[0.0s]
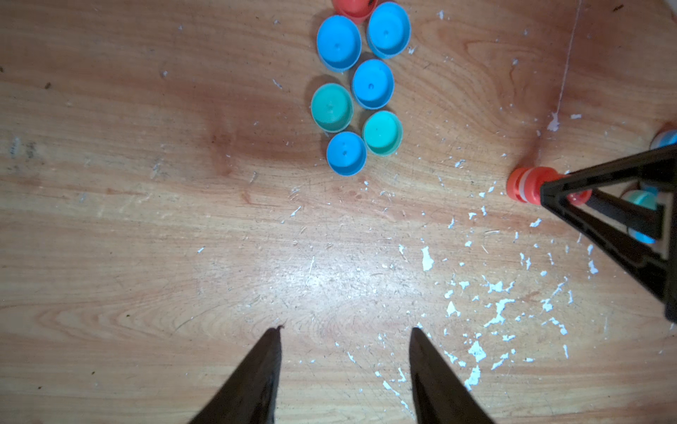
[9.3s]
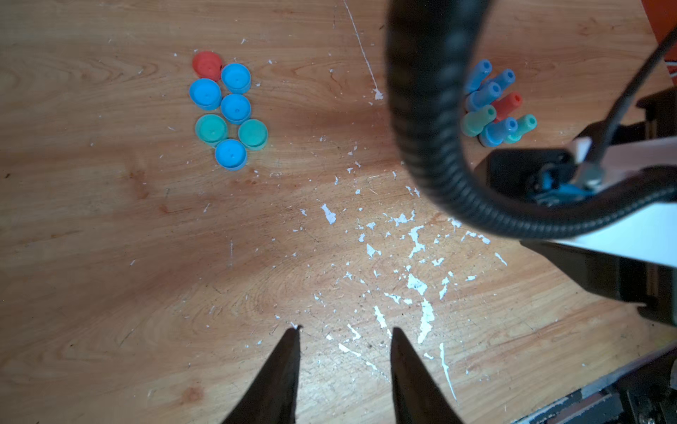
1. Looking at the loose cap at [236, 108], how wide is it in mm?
26 millimeters
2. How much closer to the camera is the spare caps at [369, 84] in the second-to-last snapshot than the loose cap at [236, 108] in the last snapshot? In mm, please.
74 millimeters
